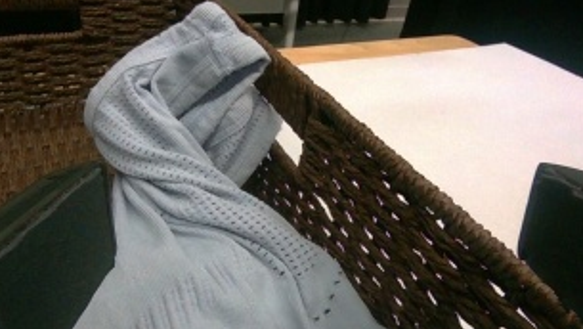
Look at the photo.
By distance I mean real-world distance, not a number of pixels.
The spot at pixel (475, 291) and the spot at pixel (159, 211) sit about 13.8 centimetres from each other.
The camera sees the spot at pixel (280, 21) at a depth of 225.3 centimetres.
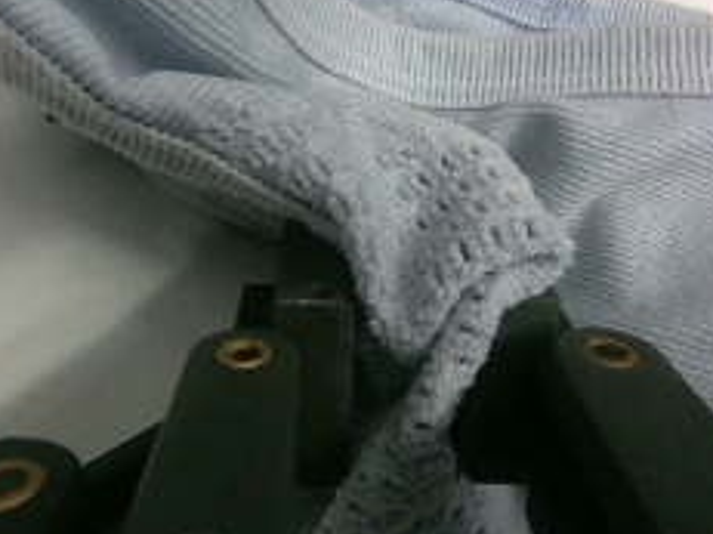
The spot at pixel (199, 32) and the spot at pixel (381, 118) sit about 3.2 centimetres from each other.
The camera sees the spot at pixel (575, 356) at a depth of 7.6 centimetres.
